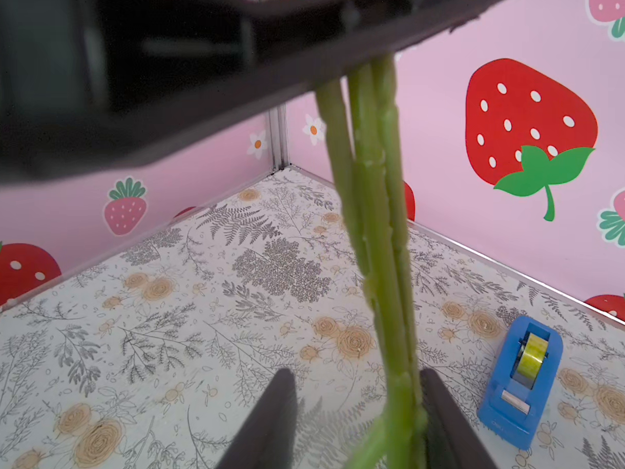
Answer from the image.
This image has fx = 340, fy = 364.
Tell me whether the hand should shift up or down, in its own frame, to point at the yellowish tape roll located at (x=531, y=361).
down
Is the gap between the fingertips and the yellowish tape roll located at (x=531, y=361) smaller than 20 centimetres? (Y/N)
N
